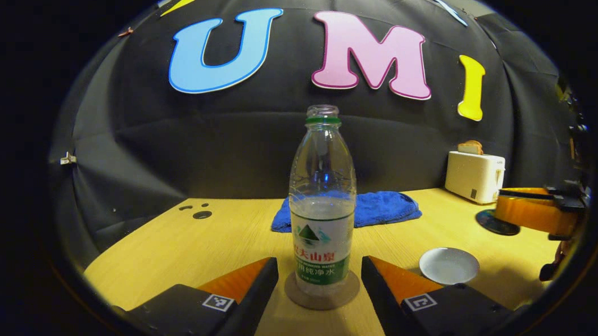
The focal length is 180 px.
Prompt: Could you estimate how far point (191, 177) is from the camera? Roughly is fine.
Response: 0.47 m

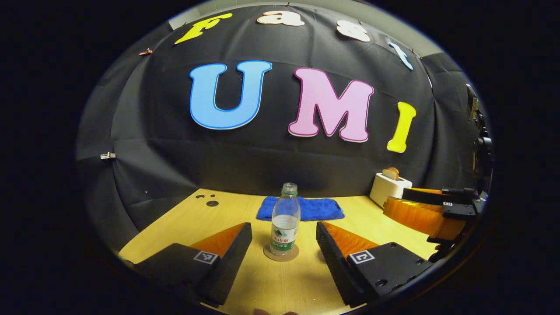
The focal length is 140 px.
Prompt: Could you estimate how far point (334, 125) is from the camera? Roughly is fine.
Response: 0.49 m

